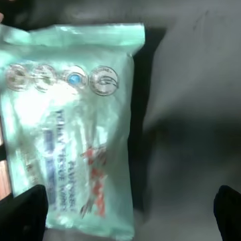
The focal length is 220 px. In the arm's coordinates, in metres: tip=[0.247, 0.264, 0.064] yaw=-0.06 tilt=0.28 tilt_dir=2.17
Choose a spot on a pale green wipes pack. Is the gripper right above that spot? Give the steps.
Pale green wipes pack: at (71, 120)
Going straight down, the gripper lands at: (140, 157)
Error right in the picture ≈ -0.030 m
Error up in the picture ≈ 0.030 m
Picture right, in the arm's axes = (cos(yaw), sin(yaw)) = (cos(-0.06), sin(-0.06)) = (0.998, -0.060)
Picture up, in the arm's axes = (-sin(yaw), cos(yaw)) = (0.060, 0.998)
Move = error right × picture right + error up × picture up = -0.030 × (0.998, -0.060) + 0.030 × (0.060, 0.998) = (-0.028, 0.032) m
Target = tip + move = (0.247, 0.264) + (-0.028, 0.032) = (0.219, 0.296) m
Distance to move = √((-0.028)² + 0.032²) = 0.043 m
Lined up (within 0.02 m)? 0.043 ≥ 0.02, so no
